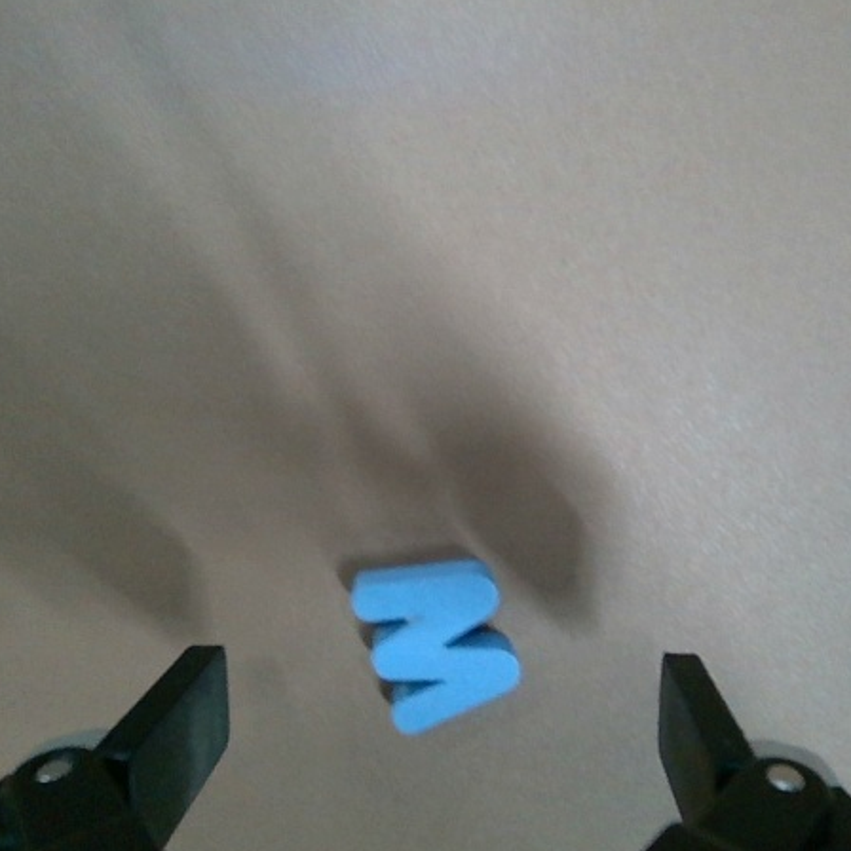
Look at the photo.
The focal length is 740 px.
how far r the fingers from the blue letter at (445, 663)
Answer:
7 mm.
